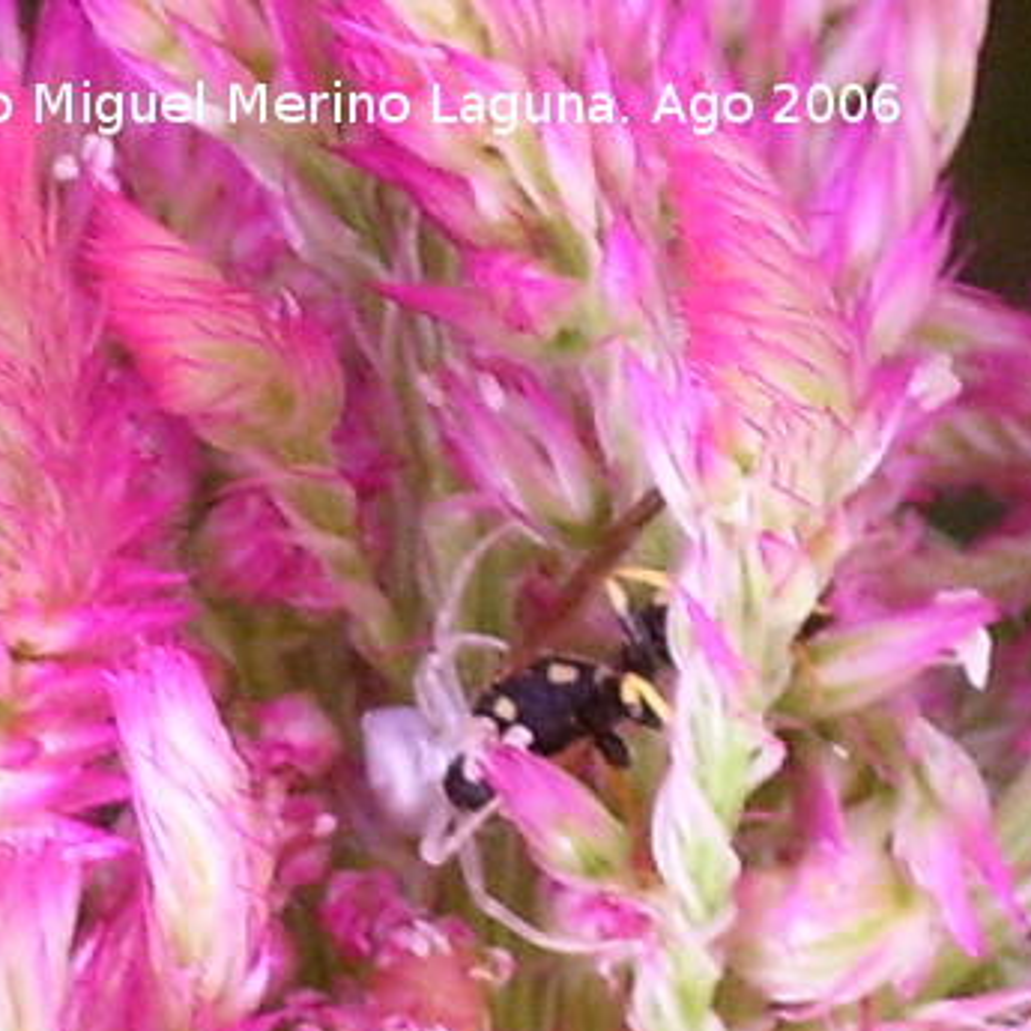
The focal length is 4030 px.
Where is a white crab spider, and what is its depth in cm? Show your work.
Location: (434, 748)
Edge pixels: (473, 548), (488, 915)
Size in pixels = √((488 − 473)² + (915 − 548)²) = 367 px
True size ≈ 1.7 cm
Distance from the camera = focal length × true size ÷ size in pixels = 4030 × 1.7 ÷ 367 = 18.7 cm
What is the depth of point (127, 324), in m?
0.170
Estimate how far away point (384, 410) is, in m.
0.191
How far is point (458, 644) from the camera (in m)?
0.186
